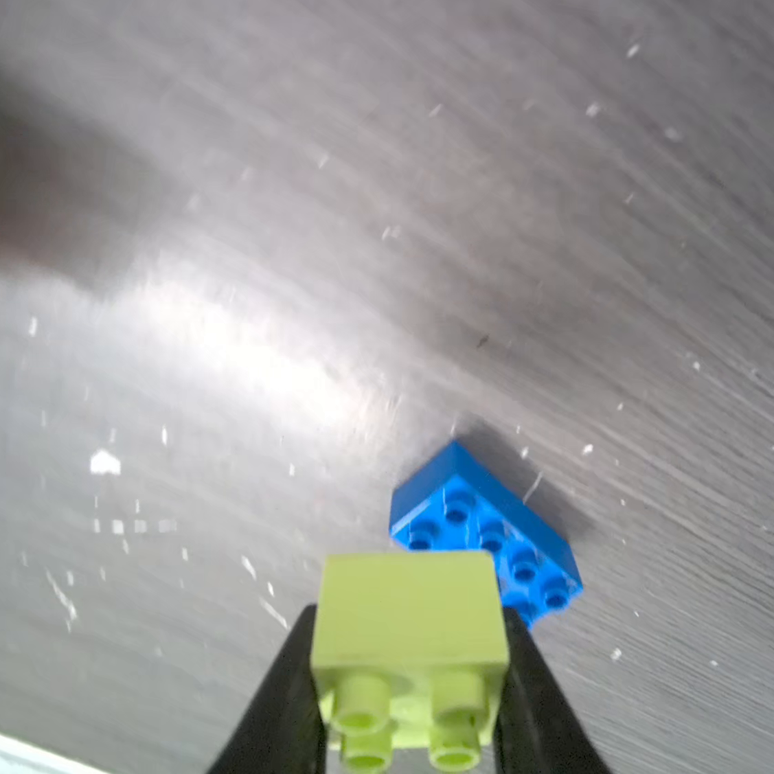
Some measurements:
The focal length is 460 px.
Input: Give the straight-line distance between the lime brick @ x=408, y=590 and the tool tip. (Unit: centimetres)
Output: 1.5 cm.
